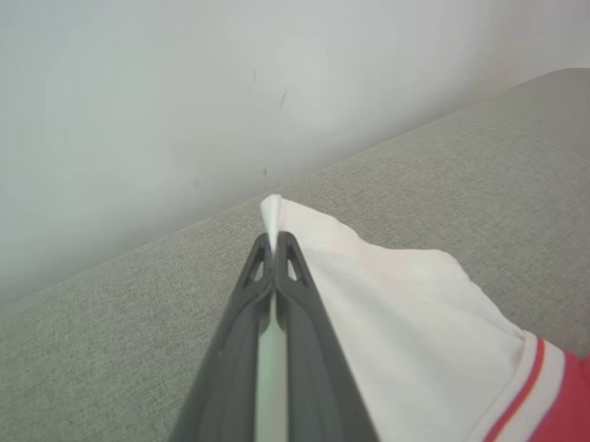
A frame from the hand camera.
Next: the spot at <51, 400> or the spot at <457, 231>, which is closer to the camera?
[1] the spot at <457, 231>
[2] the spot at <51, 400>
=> 2
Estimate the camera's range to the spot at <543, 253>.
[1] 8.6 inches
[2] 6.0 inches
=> 1
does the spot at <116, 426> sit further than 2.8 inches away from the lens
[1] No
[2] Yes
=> 2
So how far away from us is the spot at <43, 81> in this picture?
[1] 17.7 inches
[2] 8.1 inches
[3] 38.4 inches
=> 2
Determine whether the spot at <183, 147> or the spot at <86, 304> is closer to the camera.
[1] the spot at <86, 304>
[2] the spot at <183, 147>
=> 1
